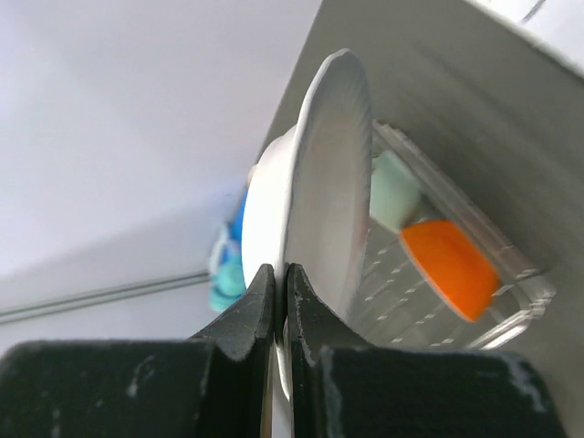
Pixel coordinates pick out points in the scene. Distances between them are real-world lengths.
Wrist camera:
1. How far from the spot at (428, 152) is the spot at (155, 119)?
Close to 46.6 cm.
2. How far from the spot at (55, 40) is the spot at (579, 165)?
Close to 64.0 cm.
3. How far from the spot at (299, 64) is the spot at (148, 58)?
Close to 26.8 cm.
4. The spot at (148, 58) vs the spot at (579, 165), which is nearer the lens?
The spot at (579, 165) is closest.
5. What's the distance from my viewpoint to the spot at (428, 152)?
46.6 cm from the camera.
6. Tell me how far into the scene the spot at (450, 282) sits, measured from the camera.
Maybe 32.2 cm.
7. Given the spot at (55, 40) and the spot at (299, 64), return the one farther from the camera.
I'd go with the spot at (299, 64).
